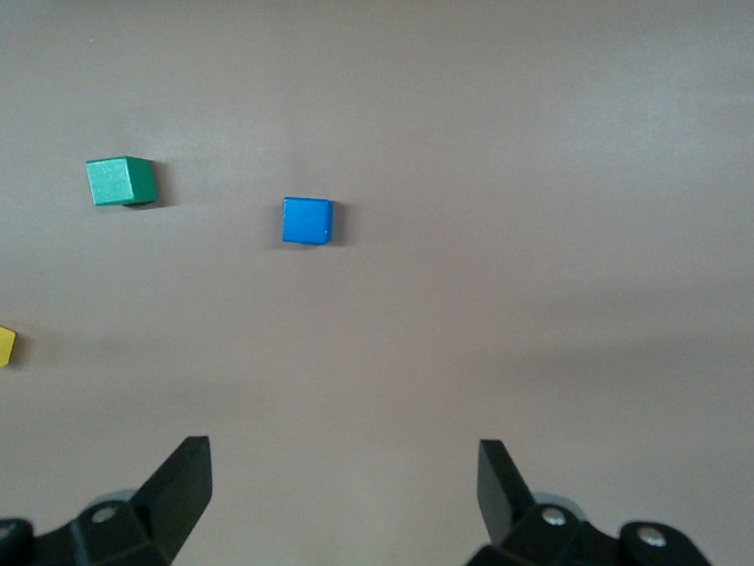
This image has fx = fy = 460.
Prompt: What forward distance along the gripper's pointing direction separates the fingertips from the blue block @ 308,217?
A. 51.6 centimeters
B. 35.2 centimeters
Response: B.

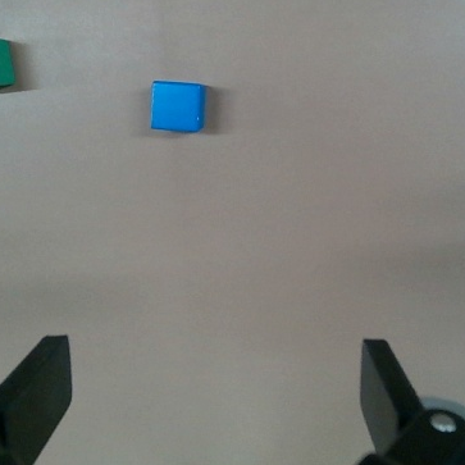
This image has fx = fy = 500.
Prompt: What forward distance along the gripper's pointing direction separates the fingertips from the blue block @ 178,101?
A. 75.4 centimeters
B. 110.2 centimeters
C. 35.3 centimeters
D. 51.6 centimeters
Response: C.

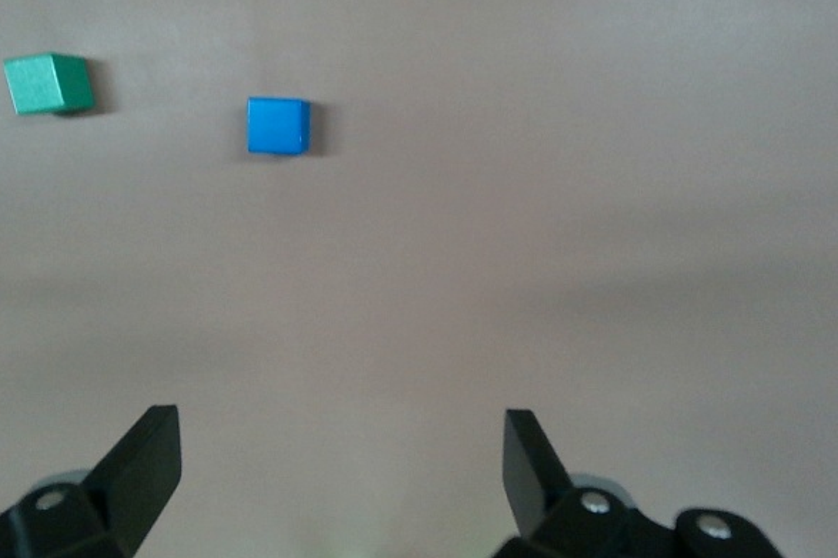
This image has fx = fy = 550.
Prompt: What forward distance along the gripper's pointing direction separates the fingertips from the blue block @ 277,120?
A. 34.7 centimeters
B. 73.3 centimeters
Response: A.

